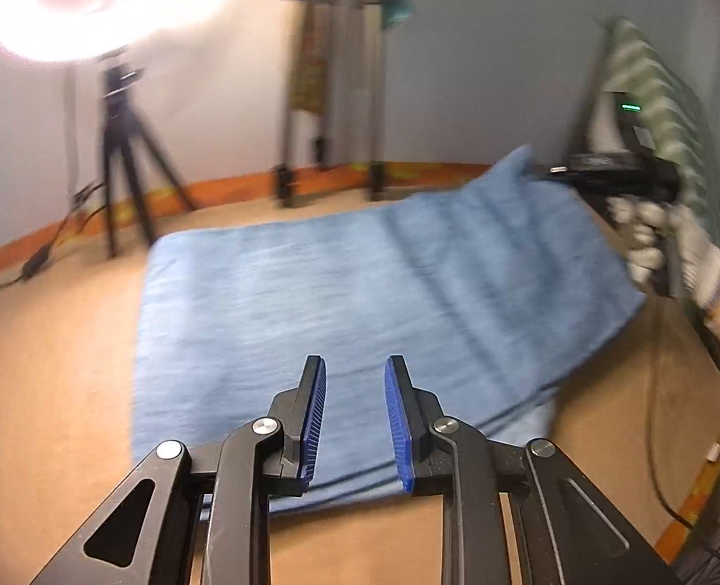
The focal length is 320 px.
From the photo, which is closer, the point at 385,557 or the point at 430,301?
the point at 385,557

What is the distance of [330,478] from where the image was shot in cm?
15.7

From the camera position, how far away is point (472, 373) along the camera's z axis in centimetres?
19.2

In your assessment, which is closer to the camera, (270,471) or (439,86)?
(270,471)

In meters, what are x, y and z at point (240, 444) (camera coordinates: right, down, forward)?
(-0.030, 0.038, 0.070)

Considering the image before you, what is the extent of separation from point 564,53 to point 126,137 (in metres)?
0.70

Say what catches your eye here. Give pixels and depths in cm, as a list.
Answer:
- pants [362, 301]: 24.6 cm

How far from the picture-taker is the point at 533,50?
38.1 cm

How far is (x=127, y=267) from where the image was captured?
0.27 m

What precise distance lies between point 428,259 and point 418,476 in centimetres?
22.9

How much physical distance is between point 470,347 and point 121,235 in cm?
37.9

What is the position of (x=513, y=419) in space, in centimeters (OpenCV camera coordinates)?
(9.4, 7.8, 17.0)

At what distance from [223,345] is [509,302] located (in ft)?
0.71

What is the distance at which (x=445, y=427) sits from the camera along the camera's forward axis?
0.08m

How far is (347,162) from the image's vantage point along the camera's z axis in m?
0.44

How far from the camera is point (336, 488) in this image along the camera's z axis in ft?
0.51

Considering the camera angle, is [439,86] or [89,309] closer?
[89,309]

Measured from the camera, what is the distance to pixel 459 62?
39.1 centimetres
